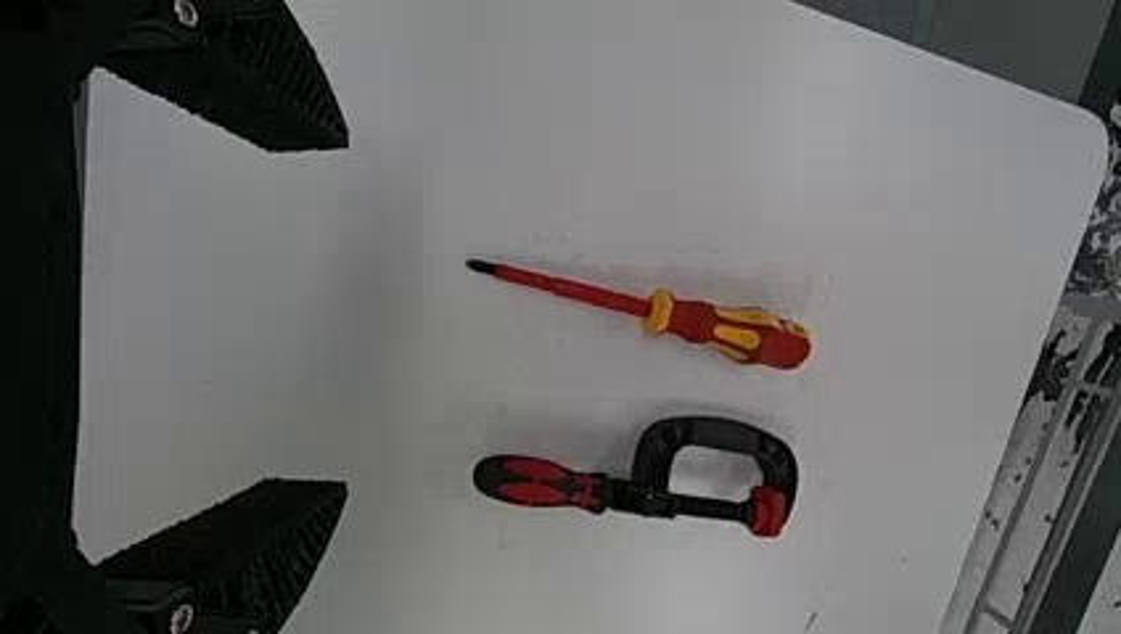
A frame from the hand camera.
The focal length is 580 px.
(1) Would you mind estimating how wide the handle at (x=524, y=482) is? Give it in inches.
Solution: 0.9
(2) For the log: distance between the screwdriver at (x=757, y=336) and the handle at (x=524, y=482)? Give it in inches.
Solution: 5.8
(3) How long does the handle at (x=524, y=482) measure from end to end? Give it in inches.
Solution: 2.8
